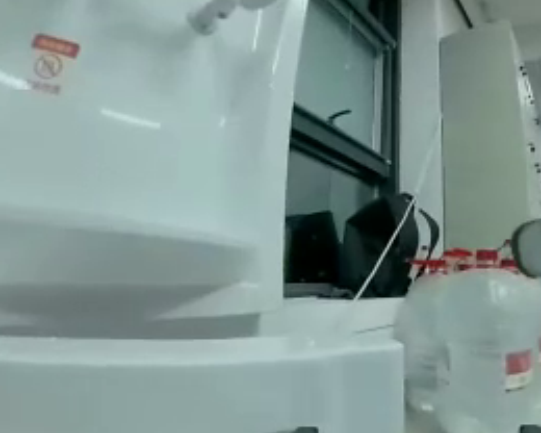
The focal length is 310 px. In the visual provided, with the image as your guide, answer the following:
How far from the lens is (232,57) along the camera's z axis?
0.31m

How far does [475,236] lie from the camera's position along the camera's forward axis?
1.15 m

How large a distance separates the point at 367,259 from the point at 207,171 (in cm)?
93.3

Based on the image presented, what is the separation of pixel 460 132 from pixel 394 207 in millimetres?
628

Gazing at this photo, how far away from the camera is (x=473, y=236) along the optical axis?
45.49 inches

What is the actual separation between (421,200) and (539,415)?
1.07 meters

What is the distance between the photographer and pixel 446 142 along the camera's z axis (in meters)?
1.36

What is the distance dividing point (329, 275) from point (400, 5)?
1781 millimetres

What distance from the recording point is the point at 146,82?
0.859ft

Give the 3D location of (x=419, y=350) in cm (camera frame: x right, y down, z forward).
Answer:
(44.1, 42.1, 84.5)

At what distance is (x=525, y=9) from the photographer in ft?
6.41

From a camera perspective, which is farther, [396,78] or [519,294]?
[396,78]

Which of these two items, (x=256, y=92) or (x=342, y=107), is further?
(x=342, y=107)

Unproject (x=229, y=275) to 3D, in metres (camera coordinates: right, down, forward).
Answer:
(-0.030, 0.042, 0.239)

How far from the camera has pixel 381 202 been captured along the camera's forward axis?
3.665 feet

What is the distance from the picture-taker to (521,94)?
3.729 ft

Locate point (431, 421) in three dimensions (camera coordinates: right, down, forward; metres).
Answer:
(0.422, 0.598, 0.700)

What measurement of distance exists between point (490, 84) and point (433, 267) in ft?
3.30

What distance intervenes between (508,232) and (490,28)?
113.1cm

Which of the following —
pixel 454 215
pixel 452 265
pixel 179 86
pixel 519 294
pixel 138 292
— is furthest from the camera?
pixel 454 215

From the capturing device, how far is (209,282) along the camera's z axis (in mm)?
227

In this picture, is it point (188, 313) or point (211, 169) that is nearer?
point (188, 313)

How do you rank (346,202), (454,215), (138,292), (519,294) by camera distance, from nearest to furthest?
(138,292)
(519,294)
(454,215)
(346,202)
